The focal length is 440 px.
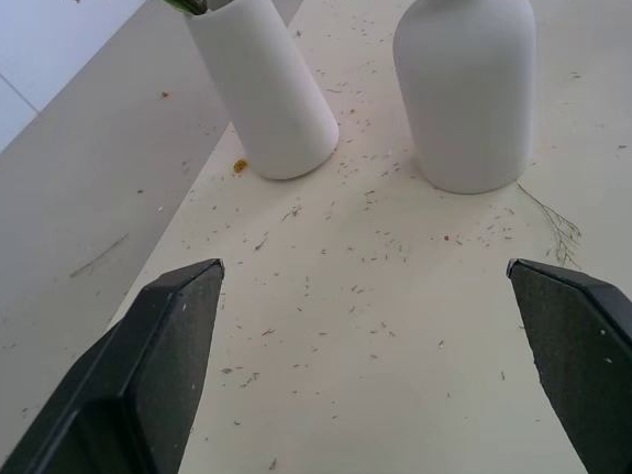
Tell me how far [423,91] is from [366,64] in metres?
0.192

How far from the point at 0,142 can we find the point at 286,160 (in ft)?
1.544

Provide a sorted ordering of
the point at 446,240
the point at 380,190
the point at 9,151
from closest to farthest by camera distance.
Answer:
the point at 446,240 → the point at 380,190 → the point at 9,151

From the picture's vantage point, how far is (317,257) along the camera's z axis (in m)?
0.273

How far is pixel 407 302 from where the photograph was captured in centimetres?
23.2

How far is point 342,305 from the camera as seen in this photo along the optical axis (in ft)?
0.802

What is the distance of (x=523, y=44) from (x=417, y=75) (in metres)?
0.051

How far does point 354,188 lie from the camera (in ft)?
0.993

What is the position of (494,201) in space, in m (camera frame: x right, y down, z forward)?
(0.106, -0.021, 0.255)

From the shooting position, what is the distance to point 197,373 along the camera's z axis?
8.5 cm

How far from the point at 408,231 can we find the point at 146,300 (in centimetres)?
20.6

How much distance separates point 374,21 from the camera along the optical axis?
445mm

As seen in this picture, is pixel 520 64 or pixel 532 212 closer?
pixel 520 64

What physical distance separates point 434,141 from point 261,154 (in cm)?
13.0

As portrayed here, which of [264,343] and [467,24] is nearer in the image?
[467,24]

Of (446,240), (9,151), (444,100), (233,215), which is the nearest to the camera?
(444,100)

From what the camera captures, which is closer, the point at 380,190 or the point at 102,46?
the point at 380,190

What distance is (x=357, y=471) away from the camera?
18.8 centimetres

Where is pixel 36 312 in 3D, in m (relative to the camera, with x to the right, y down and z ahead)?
(-0.219, 0.060, 0.337)

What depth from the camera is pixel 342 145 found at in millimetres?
338

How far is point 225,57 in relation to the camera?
0.874 feet

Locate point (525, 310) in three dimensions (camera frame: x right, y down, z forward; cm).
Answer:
(4.9, 1.7, 9.9)

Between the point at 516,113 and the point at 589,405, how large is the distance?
19.0 cm
